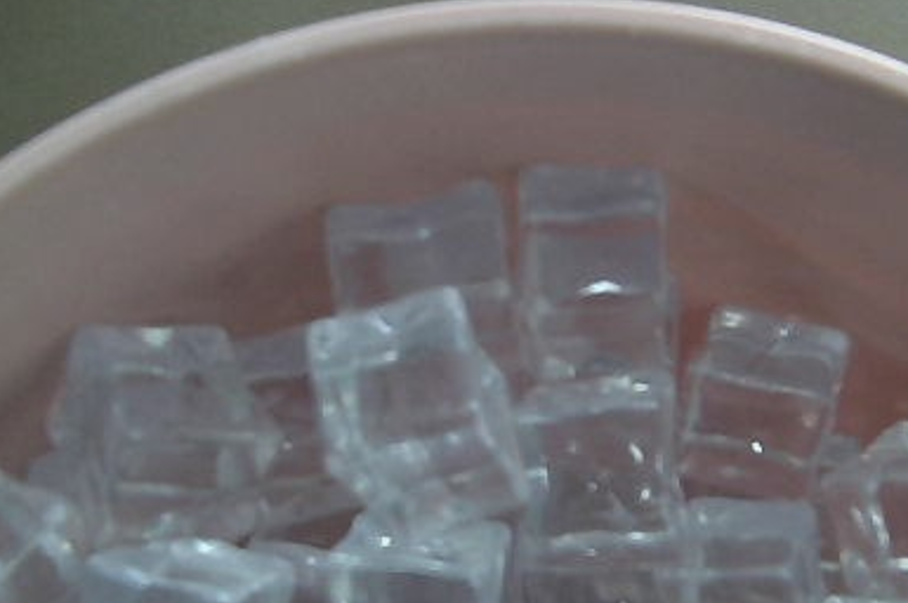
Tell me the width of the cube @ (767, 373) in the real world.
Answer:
roughly 2.2 cm
